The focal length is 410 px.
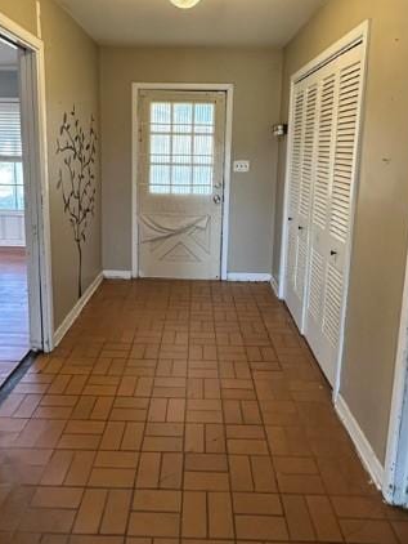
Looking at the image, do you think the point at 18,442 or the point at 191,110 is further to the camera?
the point at 191,110

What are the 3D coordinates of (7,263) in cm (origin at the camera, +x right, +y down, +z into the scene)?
(-233, -15, 480)

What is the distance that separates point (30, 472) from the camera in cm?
198

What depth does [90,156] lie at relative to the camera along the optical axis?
368cm

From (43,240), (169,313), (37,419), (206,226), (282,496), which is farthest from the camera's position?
(206,226)

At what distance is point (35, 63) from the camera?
2.33 metres

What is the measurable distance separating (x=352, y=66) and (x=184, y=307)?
2.40 meters

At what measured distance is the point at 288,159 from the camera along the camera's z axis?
3542 millimetres

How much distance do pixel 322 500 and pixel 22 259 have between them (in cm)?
421

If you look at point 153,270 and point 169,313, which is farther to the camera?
point 153,270

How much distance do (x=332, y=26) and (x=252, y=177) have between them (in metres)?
1.91

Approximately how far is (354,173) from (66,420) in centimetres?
201

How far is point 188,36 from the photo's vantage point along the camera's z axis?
10.9 ft

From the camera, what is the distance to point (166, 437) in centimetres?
221

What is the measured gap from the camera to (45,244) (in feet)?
8.97

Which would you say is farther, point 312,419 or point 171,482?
point 312,419

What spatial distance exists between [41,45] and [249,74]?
2.16 metres

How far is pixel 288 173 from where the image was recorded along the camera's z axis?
3551 mm

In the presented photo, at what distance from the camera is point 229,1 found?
8.12ft

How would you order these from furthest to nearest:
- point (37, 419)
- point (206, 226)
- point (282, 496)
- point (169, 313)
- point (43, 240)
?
point (206, 226), point (169, 313), point (43, 240), point (37, 419), point (282, 496)

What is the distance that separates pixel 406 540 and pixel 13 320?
291cm

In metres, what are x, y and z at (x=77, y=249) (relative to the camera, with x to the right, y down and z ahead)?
(-1.09, -0.23, 3.48)

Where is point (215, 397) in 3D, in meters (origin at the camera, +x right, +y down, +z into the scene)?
(0.06, 0.69, 2.53)
